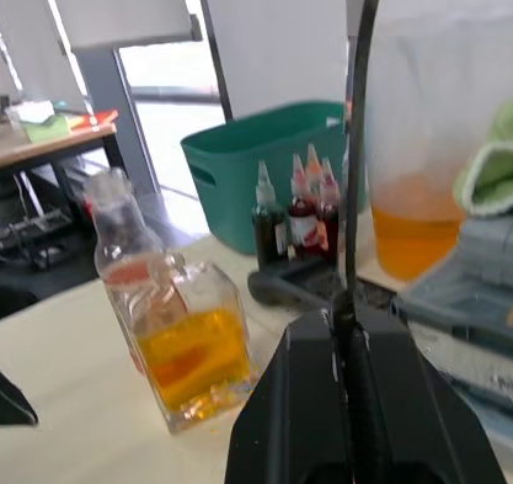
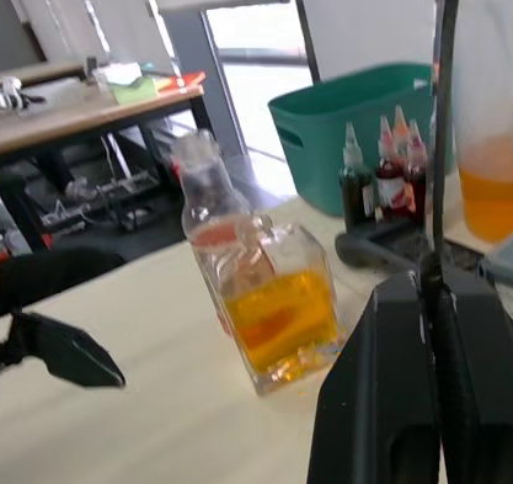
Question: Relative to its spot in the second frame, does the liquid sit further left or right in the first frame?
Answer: Left.

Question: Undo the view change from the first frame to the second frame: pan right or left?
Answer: Right.

